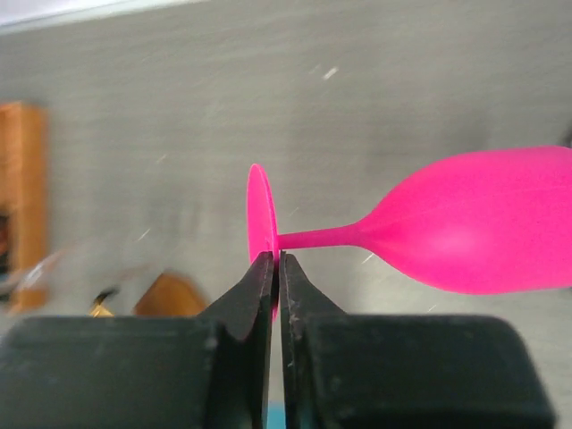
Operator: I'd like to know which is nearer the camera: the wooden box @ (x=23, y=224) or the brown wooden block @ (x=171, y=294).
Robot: the brown wooden block
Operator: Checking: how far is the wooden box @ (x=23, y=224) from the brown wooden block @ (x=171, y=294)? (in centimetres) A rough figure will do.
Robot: 30 cm
